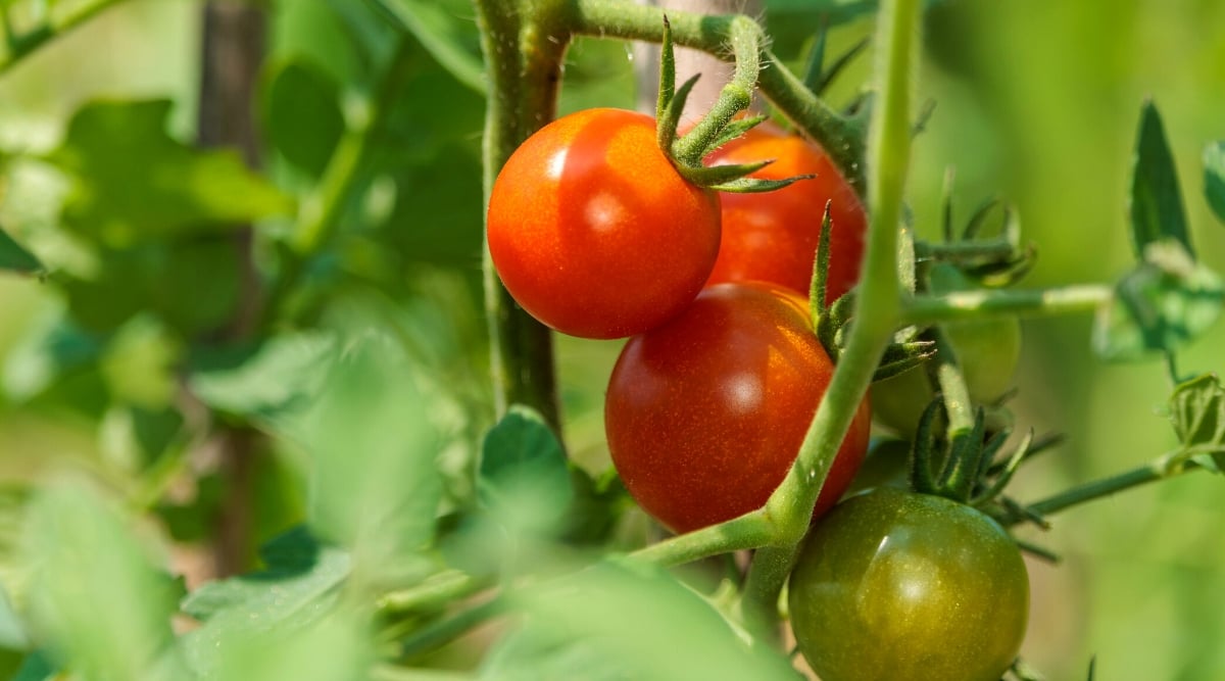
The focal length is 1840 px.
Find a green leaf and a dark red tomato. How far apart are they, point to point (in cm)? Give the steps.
Green leaf: at (373, 459), depth ~ 19.3 cm
Dark red tomato: at (722, 405), depth ~ 23.0 cm
Difference in the image plane ~ 3.9 cm
Depth difference = 23.0 - 19.3 = 3.7 cm
Distance = sqrt(difference in the image plane**2 + depth difference**2) = sqrt(3.9**2 + 3.7**2) = 5.4 cm
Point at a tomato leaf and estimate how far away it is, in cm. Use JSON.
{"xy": [153, 178], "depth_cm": 32.9}
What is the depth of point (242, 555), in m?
0.373
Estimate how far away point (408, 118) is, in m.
0.347
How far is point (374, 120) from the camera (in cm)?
34.3
